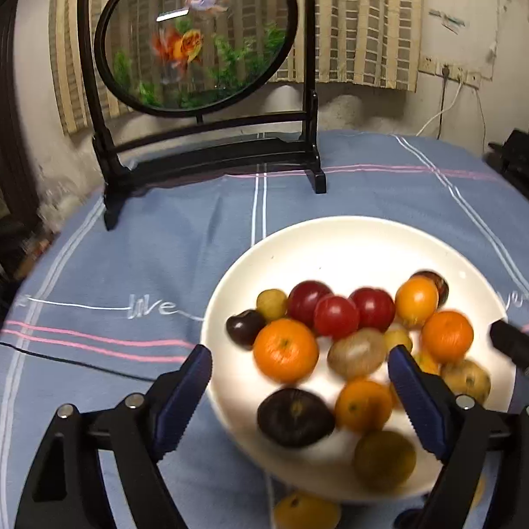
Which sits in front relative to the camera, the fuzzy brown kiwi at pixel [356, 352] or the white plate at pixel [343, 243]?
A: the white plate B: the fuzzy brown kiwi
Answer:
B
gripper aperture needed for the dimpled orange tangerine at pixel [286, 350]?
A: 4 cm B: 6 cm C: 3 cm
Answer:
A
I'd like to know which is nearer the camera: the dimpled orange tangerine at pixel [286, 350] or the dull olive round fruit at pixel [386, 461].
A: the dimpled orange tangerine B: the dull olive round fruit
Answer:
B
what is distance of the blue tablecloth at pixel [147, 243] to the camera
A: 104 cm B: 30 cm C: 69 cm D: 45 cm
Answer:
B
